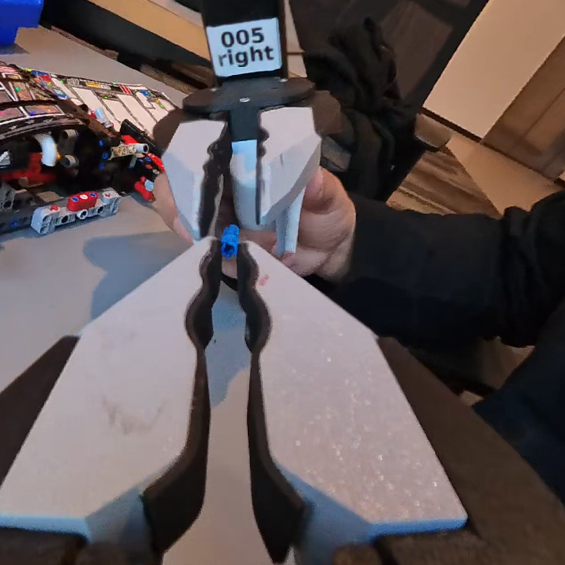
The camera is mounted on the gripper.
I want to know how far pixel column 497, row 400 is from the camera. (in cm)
~30.8 centimeters
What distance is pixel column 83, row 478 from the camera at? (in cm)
~6.6 centimeters
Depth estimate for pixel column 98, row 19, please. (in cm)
~59.7 centimeters
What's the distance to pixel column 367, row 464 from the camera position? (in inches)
~2.9 inches
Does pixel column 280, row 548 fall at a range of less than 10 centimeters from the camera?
no
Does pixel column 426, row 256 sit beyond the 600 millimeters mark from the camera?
no
